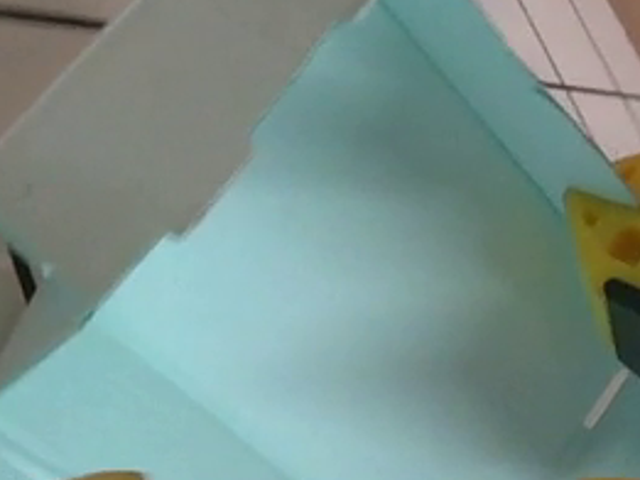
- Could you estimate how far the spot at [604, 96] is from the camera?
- Roughly 59.9 cm.
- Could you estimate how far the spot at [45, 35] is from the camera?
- Roughly 25.3 cm.
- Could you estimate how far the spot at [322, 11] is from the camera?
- Roughly 16.2 cm.
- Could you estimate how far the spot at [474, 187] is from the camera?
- Roughly 24.5 cm.
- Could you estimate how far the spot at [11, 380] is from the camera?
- Roughly 18.8 cm.
